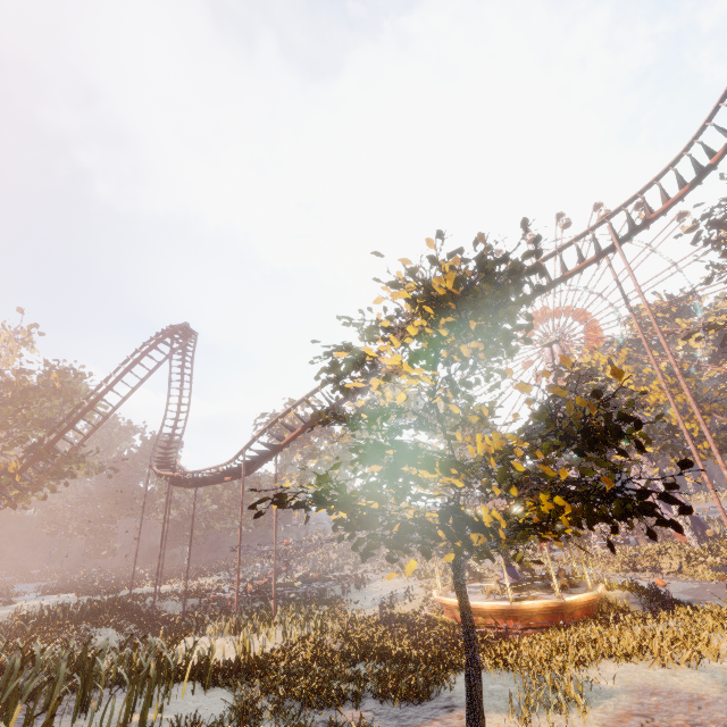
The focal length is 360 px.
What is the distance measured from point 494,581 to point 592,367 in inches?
1043

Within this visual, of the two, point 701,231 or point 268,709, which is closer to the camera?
point 268,709

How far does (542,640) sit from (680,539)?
3906 cm

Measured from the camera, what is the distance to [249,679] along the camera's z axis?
950 centimetres

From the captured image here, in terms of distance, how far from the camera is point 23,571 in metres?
76.6

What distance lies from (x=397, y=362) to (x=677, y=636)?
1082cm

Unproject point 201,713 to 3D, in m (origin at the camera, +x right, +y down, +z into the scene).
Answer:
(-3.25, 7.04, 7.30)

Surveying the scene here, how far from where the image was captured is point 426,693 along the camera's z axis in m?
7.75

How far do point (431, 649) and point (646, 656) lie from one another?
9.31 m

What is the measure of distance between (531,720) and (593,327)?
53.6 metres

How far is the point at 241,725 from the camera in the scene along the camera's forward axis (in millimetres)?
6383

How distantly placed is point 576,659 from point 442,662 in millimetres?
3345

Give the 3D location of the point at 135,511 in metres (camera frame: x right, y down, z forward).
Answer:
(-45.43, 29.57, 72.50)

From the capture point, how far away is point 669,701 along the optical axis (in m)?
6.68

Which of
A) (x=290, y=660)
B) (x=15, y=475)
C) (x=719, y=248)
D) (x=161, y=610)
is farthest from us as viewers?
(x=719, y=248)

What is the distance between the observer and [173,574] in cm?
4878

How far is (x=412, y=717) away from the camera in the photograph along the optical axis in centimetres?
690

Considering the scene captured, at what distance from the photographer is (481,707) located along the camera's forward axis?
492 centimetres

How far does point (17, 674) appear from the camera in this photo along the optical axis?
6680mm

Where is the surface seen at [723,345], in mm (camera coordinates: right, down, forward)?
(30908, -1514, 31250)

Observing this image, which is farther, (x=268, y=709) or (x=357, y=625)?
(x=357, y=625)

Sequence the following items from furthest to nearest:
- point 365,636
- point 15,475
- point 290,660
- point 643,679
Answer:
point 15,475
point 365,636
point 290,660
point 643,679

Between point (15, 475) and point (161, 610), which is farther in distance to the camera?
point (161, 610)
